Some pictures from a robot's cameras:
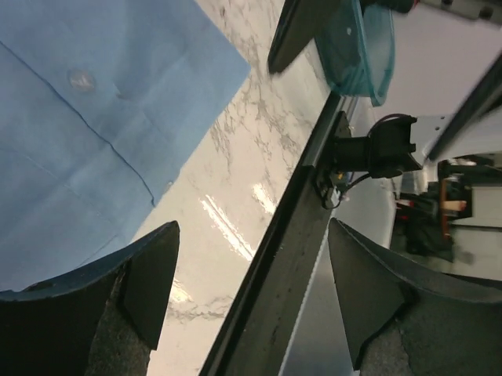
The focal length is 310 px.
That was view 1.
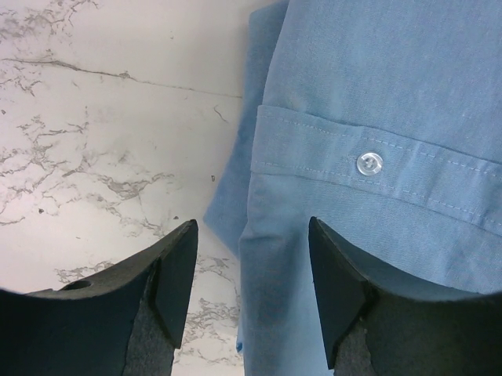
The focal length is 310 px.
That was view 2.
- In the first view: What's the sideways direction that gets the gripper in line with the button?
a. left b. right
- a
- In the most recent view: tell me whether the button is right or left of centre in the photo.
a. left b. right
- b
